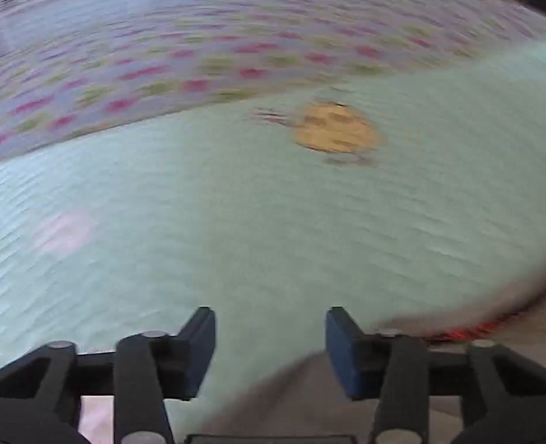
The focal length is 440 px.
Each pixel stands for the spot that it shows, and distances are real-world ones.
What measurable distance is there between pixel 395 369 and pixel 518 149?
11.29 inches

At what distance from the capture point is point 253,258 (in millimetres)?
260

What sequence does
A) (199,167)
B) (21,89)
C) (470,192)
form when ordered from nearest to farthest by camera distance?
(470,192) → (199,167) → (21,89)

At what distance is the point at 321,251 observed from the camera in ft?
0.840

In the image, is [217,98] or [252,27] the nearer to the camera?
[217,98]

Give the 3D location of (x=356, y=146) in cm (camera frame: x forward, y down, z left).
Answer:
(32.9, -5.9, -6.5)

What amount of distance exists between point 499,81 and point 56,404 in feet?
1.466

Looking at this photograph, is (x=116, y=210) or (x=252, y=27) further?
(x=252, y=27)

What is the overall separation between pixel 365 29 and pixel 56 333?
50.9cm

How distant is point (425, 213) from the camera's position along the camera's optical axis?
0.867ft

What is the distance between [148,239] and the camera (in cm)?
28.6

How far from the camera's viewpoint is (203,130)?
15.08 inches

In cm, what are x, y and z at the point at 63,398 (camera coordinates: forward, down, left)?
(7.7, 3.7, 4.3)

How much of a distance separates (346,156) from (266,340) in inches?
6.49

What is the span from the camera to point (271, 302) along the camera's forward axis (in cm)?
23.3

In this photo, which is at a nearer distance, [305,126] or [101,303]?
[101,303]

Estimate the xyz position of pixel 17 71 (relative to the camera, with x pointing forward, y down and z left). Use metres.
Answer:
(0.695, -0.289, 0.494)

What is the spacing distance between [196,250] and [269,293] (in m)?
0.061

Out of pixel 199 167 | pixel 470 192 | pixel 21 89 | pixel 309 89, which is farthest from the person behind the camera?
pixel 21 89

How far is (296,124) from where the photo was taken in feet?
1.204

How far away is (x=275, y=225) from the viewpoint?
278mm

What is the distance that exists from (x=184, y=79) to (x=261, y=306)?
344mm

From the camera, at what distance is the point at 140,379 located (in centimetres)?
7.8
